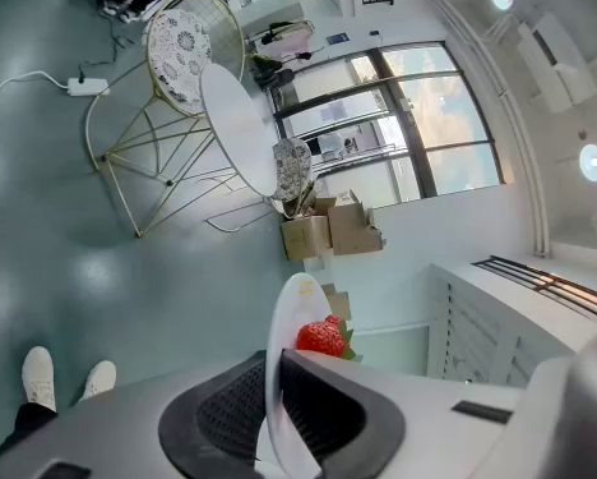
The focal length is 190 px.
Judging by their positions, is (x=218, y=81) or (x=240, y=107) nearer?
(x=218, y=81)

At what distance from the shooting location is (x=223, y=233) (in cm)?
143.3

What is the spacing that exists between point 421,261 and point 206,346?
3675 mm

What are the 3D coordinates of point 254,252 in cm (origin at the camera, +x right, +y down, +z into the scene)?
(-42.7, 12.2, 183.8)

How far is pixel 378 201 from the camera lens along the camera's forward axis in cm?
373.1

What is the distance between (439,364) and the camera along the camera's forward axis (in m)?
3.12

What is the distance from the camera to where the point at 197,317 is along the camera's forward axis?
38.22 inches

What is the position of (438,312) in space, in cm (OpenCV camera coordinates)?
(279.3, 136.0, 328.2)

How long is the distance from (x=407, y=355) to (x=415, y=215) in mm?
2842

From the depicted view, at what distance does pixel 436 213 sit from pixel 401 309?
1893mm

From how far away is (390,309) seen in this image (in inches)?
136.21

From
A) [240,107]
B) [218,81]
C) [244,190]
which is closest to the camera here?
[218,81]

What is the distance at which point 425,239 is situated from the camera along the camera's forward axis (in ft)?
10.73

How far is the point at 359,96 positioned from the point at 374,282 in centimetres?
378.1

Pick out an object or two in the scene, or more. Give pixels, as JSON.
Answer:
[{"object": "strawberry", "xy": [322, 336]}]

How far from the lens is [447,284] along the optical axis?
3082mm

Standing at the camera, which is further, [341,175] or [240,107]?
[341,175]

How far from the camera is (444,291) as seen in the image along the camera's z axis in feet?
10.31
